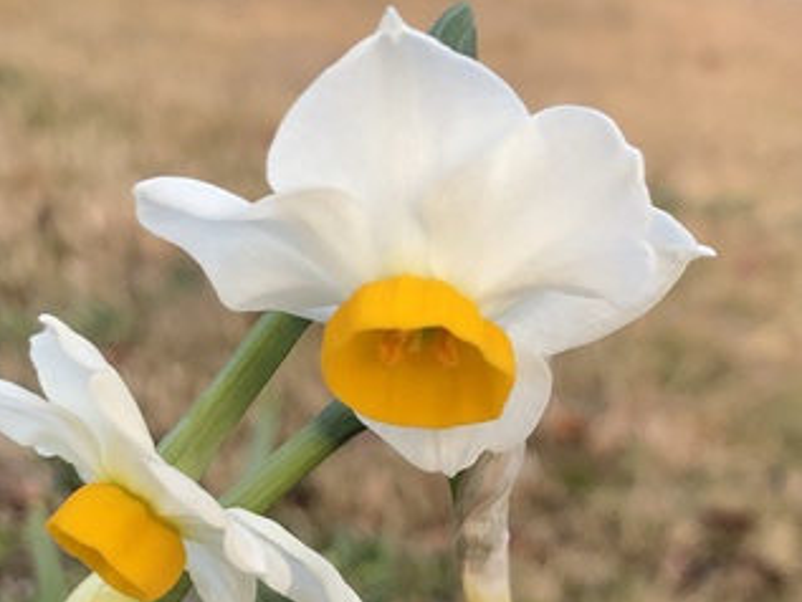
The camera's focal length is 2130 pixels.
the flower center at (416, 355) breadth: 1.3 centimeters.
the white petal at (390, 122)_width: 1.7 centimeters.
the flower stalk at (231, 393) width (real): 0.3 centimeters.
depth reading for the flower stalk at (231, 393): 15.6 centimeters.
